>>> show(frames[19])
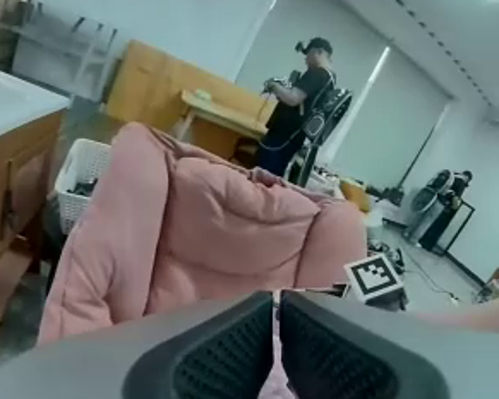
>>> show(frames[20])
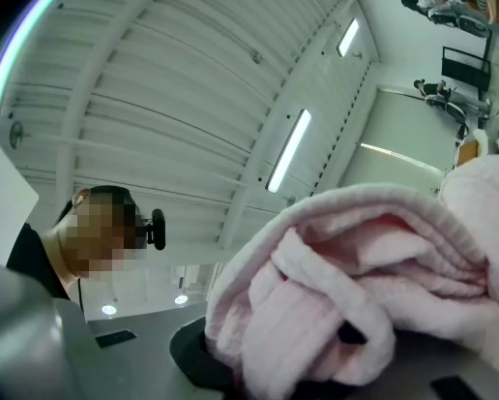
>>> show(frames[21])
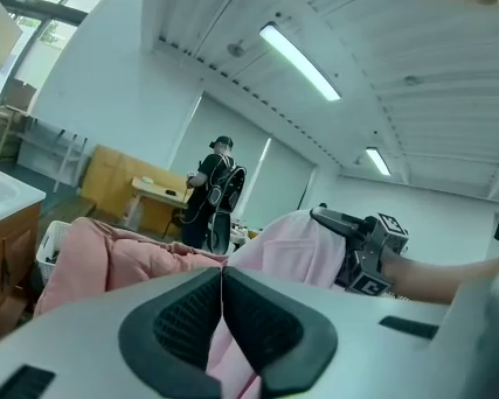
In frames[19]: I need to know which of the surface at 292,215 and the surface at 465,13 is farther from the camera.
the surface at 465,13

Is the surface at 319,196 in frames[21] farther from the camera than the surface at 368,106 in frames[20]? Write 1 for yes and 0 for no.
1

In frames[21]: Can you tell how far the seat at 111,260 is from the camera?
0.40m

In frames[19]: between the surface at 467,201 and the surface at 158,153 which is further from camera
the surface at 467,201

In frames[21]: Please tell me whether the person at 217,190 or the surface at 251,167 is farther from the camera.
the surface at 251,167

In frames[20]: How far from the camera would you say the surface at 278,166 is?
1.90m

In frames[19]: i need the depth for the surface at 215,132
2.64m

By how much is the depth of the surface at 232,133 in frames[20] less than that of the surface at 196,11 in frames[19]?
0.47m

